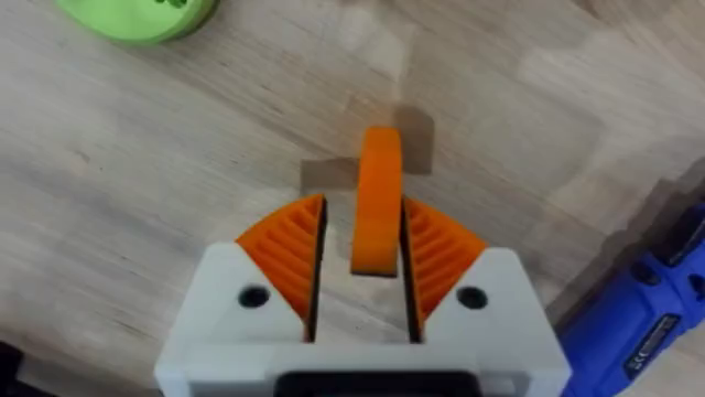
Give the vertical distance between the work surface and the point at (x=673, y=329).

around 43 millimeters

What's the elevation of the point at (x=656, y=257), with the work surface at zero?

around 25 millimeters

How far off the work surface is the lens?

around 233 millimeters

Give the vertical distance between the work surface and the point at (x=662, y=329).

around 43 millimeters

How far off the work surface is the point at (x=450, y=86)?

around 0 millimeters

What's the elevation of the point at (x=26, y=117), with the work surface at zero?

around 0 millimeters

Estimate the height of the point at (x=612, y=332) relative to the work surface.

around 35 millimeters

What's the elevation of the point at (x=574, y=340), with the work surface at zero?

around 22 millimeters

